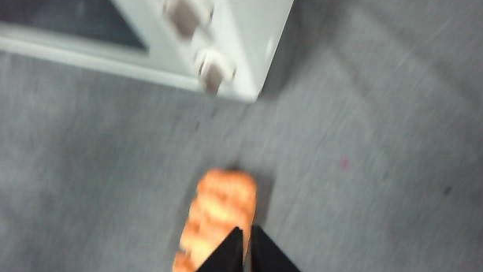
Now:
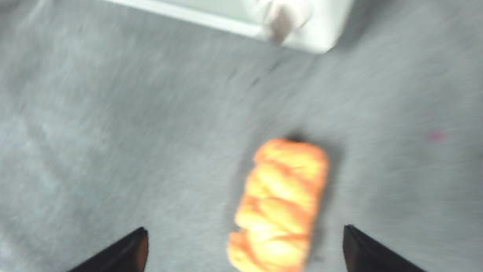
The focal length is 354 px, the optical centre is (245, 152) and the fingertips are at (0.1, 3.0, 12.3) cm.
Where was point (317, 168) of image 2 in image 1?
[248, 193]
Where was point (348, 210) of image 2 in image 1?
[276, 229]
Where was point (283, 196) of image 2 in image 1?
[220, 220]
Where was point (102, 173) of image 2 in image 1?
[52, 214]
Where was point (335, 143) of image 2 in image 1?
[264, 172]
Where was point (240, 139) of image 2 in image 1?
[185, 174]
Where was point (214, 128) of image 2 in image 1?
[161, 167]
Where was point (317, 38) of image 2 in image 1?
[244, 88]
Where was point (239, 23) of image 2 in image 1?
[180, 78]
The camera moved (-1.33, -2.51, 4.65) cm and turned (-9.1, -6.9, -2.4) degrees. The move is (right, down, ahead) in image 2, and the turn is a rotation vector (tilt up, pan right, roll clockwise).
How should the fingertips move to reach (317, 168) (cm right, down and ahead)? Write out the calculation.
Same point in image 1: (248, 193)
Lens distortion: small
Corrected for the turn = (248, 193) rotated by (9.1, 6.9, 2.4) degrees = (290, 138)
Disparity in y = 138 - 168 = -30 px
Pixels from centre = 138 - 152 = -14 px
Depth = (focal length * move down - pixels from centre * move ahead) / disparity = (354 * (-2.51) - (-14) * 4.65) / (-30) = (-888.54 - (-65.1)) / (-30) = -823.44 / (-30) = 27.4 cm
Right of the camera = (x - centre x) * depth / focal length = (317 - 245) * 27.4 / 354 = 5.6 cm
Down from the camera = (y - centre y) * depth / focal length = (168 - 152) * 27.4 / 354 = 1.2 cm
From the fingertips = (right, down, depth) - fingertips = (5.6, 1.2, 27.4) - (0.1, 3.0, 12.3) = (5.5, -1.8, 15.1) cm
Between the fingers? no
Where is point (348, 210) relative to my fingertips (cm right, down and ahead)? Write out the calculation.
Same point in image 1: (276, 229)
Lens distortion: small
Corrected for the turn = (276, 229) rotated by (9.1, 6.9, 2.4) degrees = (316, 174)
Disparity in y = 174 - 210 = -36 px
Pixels from centre = 174 - 152 = 22 px
Depth = (focal length * move down - pixels from centre * move ahead) / disparity = (354 * (-2.51) - 22 * 4.65) / (-36) = (-888.54 - 102.3) / (-36) = -990.84 / (-36) = 27.5 cm
Right of the camera = (x - centre x) * depth / focal length = (348 - 245) * 27.5 / 354 = 8.0 cm
Down from the camera = (y - centre y) * depth / focal length = (210 - 152) * 27.5 / 354 = 4.5 cm
From the fingertips = (right, down, depth) - fingertips = (8.0, 4.5, 27.5) - (0.1, 3.0, 12.3) = (7.9, 1.5, 15.2) cm
Between the fingers? no
